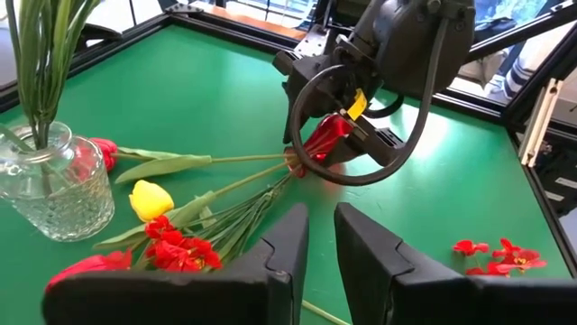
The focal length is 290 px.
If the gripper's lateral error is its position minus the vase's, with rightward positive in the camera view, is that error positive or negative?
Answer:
positive
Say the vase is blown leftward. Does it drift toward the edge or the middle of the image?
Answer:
the edge
